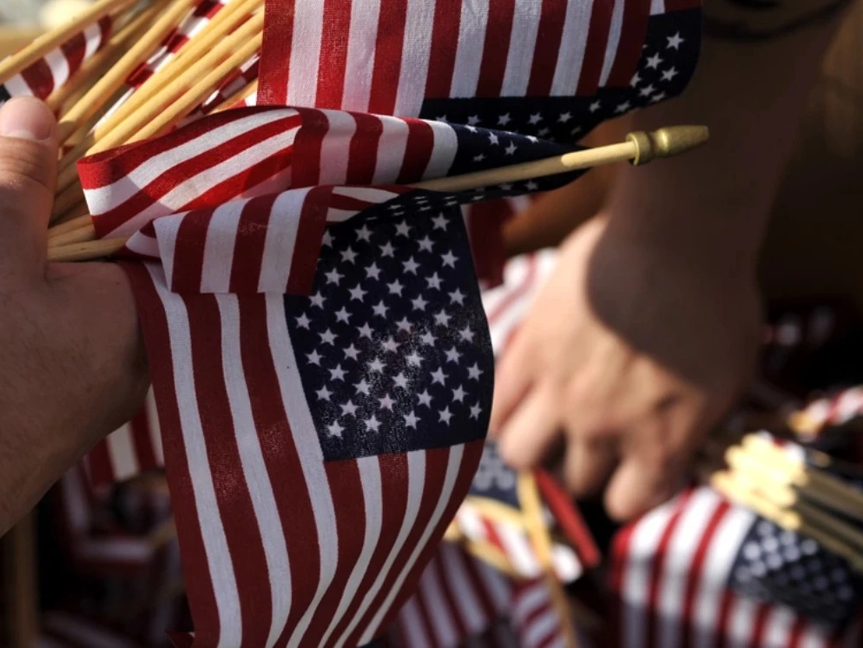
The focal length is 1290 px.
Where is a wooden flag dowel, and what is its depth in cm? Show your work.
Position in the image: (581, 158)
Endpoints: (412, 185), (708, 135)
Size in the image = √((708 - 412)² + (185 - 135)²) = 300 px
Actual size ≈ 11.5 cm
Distance from the camera = focal length × actual size / size in the image = 1290 × 11.5 / 300 = 49.5 cm
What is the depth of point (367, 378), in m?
0.50
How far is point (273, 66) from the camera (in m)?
0.49
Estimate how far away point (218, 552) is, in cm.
47.6
